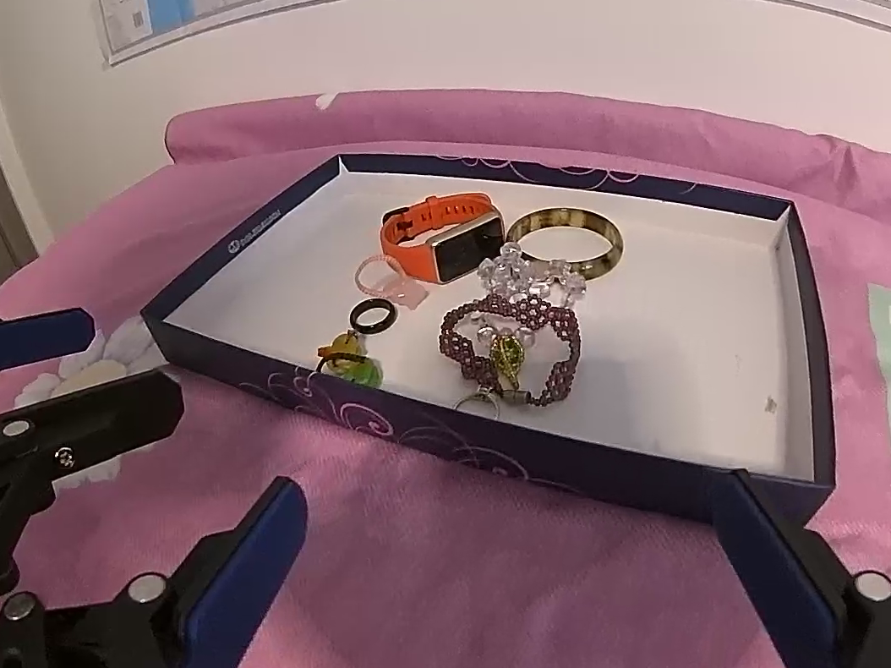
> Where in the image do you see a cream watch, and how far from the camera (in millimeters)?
can't see any cream watch
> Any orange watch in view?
yes
